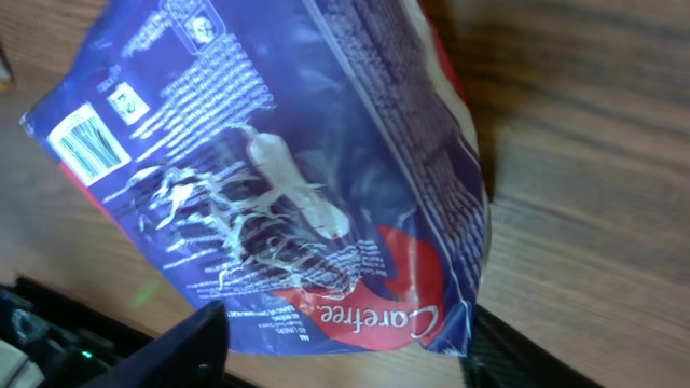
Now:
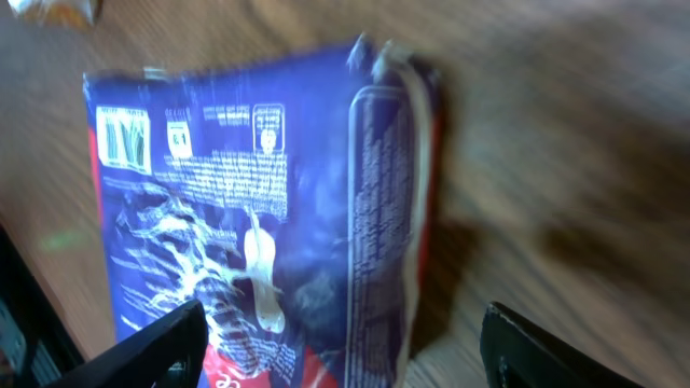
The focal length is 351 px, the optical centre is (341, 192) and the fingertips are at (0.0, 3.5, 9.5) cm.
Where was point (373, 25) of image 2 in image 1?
out of view
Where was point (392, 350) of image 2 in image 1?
[467, 182]
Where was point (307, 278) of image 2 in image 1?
[332, 150]
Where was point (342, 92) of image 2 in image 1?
out of view
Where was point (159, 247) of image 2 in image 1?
[187, 226]
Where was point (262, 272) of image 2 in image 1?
[289, 177]
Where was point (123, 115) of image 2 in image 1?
[70, 124]
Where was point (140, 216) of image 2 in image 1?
[154, 208]
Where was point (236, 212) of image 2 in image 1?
[226, 136]
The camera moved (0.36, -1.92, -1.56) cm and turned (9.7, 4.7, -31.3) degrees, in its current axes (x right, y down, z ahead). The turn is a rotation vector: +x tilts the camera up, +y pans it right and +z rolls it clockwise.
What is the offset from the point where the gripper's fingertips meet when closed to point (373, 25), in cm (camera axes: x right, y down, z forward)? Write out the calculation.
Same point in image 1: out of view, so can't triangulate
Depth by eye ≈ 12.6 cm
Right of the camera = (x − centre x) × depth ÷ focal length = (373 − 341) × 12.6 ÷ 351 = 1.1 cm
Down from the camera = (y − centre y) × depth ÷ focal length = (25 − 192) × 12.6 ÷ 351 = -6.0 cm
Offset = (right, down, depth) − fingertips = (1.1, -6.0, 12.6) − (0.0, 3.5, 9.5) = (1.1, -9.5, 3.1) cm
Between the fingers? no
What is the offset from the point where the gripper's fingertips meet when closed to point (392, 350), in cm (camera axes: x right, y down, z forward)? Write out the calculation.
Same point in image 1: (467, 182)
Lens distortion: small
Corrected for the turn = (467, 182) rotated by (-9.7, -4.7, 31.3) degrees = (410, 298)
Parallax in y = 298 − 350 = -52 px
Pixels from centre = 298 − 192 = 106 px
Depth = (focal length × move down − pixels from centre × move ahead) ÷ parallax = (351 × (-1.92) − 106 × (-1.56)) ÷ (-52) = (-673.92 − (-165.36)) ÷ (-52) = -508.56 ÷ (-52) = 9.8 cm
Right of the camera = (x − centre x) × depth ÷ focal length = (392 − 341) × 9.8 ÷ 351 = 1.4 cm
Down from the camera = (y − centre y) × depth ÷ focal length = (350 − 192) × 9.8 ÷ 351 = 4.4 cm
Offset = (right, down, depth) − fingertips = (1.4, 4.4, 9.8) − (0.0, 3.5, 9.5) = (1.4, 0.9, 0.3) cm
Between the fingers? maybe
